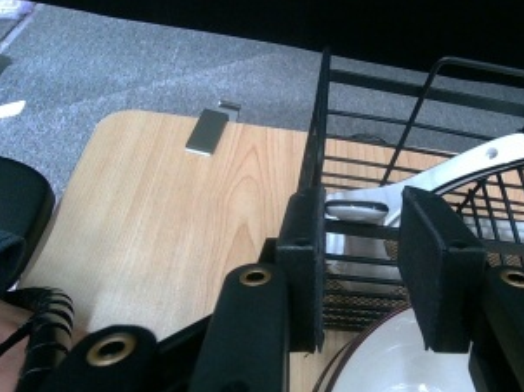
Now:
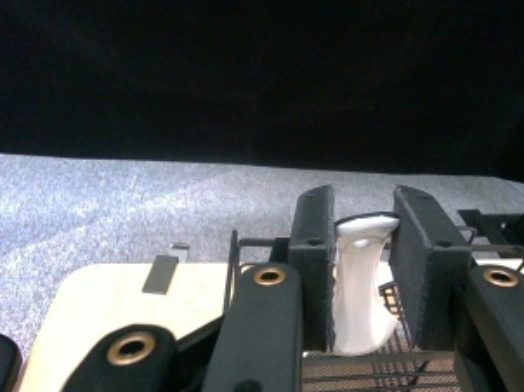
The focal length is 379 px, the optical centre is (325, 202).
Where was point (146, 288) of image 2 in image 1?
[191, 144]
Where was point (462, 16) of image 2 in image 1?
out of view
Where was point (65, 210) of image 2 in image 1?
[106, 77]
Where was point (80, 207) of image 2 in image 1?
[121, 75]
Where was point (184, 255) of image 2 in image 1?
[234, 115]
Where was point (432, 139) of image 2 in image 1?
[511, 40]
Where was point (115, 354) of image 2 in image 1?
on the gripper
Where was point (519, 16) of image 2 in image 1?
out of view
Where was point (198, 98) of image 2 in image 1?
out of view
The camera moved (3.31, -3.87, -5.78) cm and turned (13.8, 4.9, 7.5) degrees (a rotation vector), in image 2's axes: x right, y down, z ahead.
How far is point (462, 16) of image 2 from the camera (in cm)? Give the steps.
In image 1: out of view, so can't triangulate
Estimated depth: about 100.6 cm
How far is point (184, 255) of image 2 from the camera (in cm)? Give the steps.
In image 1: (234, 115)
Lens distortion: small
Corrected for the turn = (234, 115) rotated by (-13.8, -4.9, -7.5) degrees = (197, 221)
Shift in y = 221 - 255 = -34 px
Pixels from centre = 221 - 202 = 19 px
Depth = (focal length * move down - pixels from centre * move ahead) / shift = (379 * (-3.87) - 19 * (-5.78)) / (-34) = (-1466.73 - (-109.82)) / (-34) = -1356.91 / (-34) = 39.9 cm
